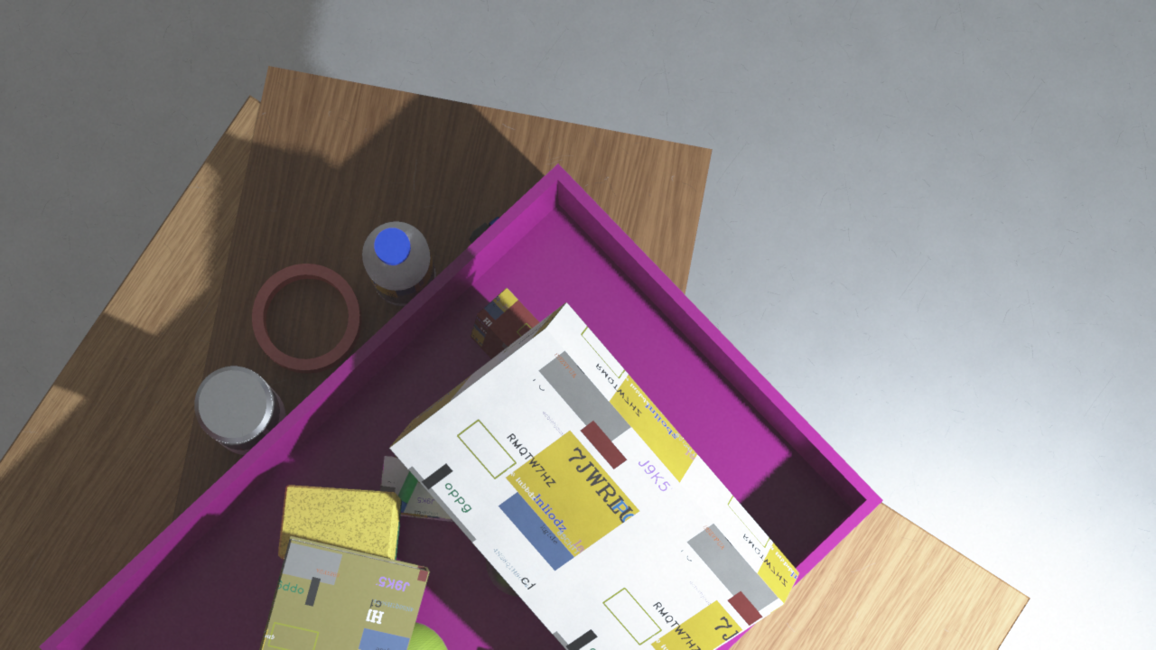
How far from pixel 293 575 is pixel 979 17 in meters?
1.275

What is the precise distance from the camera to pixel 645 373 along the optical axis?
8.031 feet

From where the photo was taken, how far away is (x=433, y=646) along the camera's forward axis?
7.709 feet

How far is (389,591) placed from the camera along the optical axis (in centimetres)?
229.4

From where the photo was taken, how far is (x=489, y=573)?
236.7 centimetres

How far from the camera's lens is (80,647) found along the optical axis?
7.887 feet

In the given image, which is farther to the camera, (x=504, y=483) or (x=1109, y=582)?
(x=1109, y=582)

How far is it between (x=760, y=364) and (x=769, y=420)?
694mm

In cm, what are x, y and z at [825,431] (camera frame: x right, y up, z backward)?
(28.2, -12.2, -311.2)

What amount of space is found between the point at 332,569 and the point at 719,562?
323 mm

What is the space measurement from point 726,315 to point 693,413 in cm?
69.6

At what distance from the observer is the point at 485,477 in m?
2.271

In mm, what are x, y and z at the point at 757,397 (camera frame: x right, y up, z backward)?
(156, -63, -2381)

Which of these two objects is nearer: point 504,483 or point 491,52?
point 504,483

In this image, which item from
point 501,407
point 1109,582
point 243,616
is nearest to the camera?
point 501,407

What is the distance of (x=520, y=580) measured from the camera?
7.548 feet

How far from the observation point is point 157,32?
10.416 feet
